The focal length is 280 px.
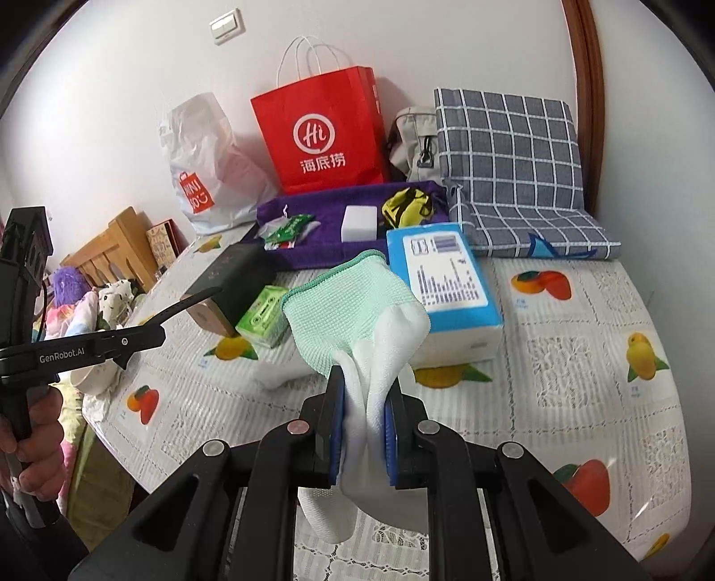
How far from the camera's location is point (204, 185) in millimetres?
467

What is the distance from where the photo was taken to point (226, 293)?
12.16 inches

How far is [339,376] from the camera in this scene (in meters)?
0.11

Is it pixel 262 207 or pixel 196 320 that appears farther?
pixel 262 207

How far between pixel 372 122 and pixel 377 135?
3.5 cm

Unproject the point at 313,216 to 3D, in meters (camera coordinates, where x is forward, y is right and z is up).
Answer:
(0.504, -0.095, 0.167)

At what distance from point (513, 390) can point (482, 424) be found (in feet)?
0.14

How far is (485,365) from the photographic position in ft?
0.78

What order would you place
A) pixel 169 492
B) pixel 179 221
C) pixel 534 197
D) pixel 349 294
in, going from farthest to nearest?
pixel 179 221 → pixel 534 197 → pixel 349 294 → pixel 169 492

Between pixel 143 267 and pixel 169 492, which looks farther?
pixel 143 267

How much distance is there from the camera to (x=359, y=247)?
35.3 cm

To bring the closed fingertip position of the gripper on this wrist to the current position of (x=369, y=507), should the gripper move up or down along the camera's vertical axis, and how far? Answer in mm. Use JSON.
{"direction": "down", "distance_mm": 44}

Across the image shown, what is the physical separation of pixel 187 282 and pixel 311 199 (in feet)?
0.99

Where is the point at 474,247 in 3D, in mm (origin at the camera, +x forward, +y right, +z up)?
(326, 142, 72)

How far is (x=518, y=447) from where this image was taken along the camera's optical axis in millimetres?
63

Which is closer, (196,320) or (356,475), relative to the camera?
(356,475)

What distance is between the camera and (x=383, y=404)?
9.3 cm

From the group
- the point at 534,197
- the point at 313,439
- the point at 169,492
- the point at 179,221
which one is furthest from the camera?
the point at 179,221

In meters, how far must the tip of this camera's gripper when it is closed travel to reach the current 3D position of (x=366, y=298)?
0.04

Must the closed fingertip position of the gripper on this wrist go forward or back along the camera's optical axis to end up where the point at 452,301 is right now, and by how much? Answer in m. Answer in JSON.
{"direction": "forward", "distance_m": 0.094}

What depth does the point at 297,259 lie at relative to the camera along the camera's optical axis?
382 mm

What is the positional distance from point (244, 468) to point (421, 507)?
0.07 m

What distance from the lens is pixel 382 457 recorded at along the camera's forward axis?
8.4cm

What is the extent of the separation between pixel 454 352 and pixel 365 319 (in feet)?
0.42

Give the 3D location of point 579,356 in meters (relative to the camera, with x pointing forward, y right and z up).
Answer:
(0.212, 0.219, -0.053)

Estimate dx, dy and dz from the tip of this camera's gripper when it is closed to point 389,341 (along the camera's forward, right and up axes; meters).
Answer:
(-0.023, 0.009, 0.022)

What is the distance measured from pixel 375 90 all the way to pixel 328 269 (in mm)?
397
